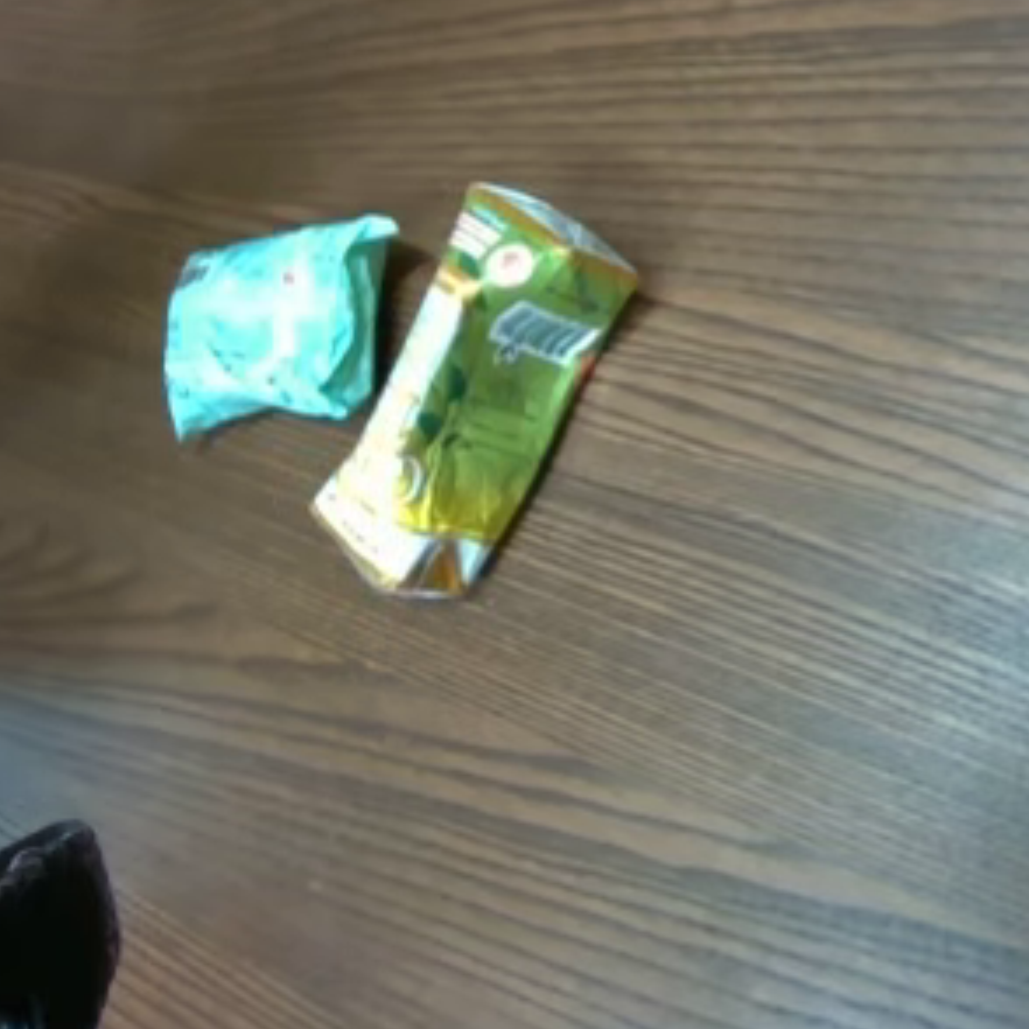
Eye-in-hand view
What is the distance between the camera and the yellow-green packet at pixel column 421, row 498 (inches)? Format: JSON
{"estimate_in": 14.4}

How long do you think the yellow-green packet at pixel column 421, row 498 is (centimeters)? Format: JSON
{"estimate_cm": 13.5}

